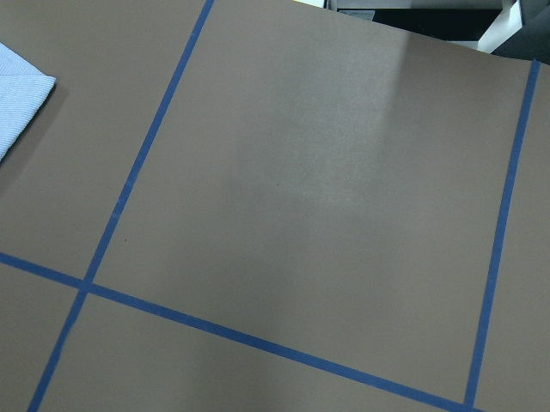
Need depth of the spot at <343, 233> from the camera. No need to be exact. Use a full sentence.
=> The spot at <343, 233> is at a depth of 43 centimetres.
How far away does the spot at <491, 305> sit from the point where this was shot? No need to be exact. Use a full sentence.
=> From where the picture was taken, the spot at <491, 305> is about 41 centimetres away.
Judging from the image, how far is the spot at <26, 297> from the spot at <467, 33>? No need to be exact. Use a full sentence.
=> The spot at <467, 33> lies at a distance from the spot at <26, 297> of about 66 centimetres.
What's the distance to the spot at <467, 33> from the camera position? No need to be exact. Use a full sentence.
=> The distance from the camera to the spot at <467, 33> is 58 centimetres.
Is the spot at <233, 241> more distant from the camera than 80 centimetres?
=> Nope.
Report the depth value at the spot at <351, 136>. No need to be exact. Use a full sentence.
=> From the lens, the spot at <351, 136> is about 45 centimetres away.
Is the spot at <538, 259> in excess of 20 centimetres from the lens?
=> Yep.
